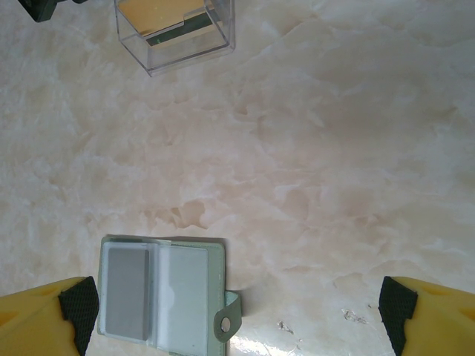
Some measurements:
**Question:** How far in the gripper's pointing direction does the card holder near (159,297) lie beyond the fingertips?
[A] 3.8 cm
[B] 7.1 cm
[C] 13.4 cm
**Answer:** [C] 13.4 cm

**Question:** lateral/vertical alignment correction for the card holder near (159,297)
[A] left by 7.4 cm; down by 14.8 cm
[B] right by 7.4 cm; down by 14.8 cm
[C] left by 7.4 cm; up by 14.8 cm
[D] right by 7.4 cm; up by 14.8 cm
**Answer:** [A] left by 7.4 cm; down by 14.8 cm

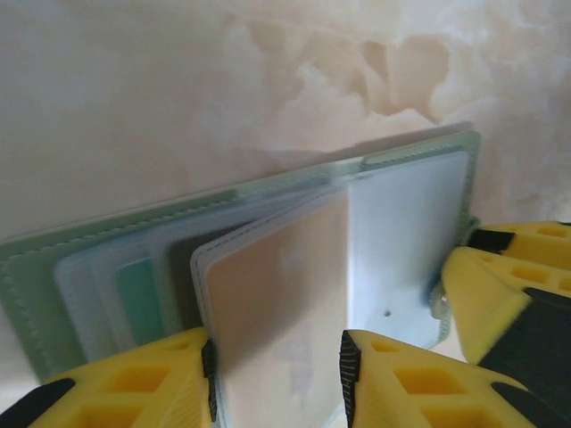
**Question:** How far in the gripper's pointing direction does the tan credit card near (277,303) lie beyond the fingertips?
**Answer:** 1.1 cm

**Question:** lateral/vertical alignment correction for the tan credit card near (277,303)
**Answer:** left by 0.2 cm; up by 0.5 cm

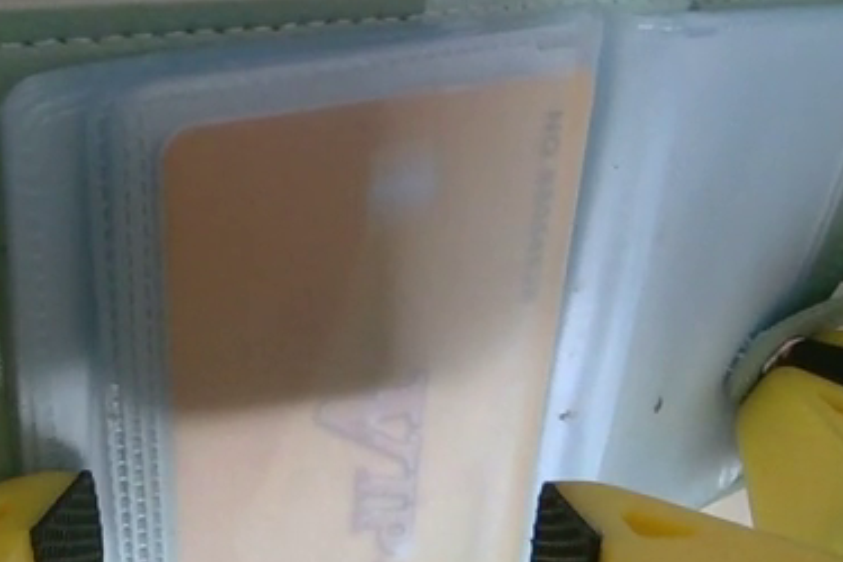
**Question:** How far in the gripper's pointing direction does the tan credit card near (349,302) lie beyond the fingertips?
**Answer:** 1.4 cm

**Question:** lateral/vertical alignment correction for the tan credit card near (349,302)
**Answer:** right by 0.3 cm; up by 1.8 cm

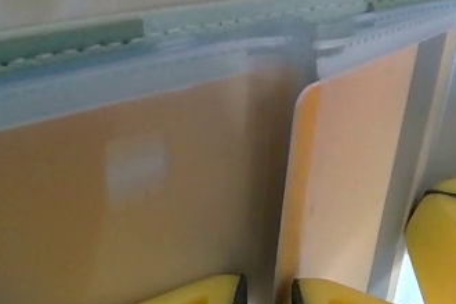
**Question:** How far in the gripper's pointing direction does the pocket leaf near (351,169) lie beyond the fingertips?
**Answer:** 1.8 cm

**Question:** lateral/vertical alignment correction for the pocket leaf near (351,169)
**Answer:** right by 1.5 cm; up by 1.6 cm

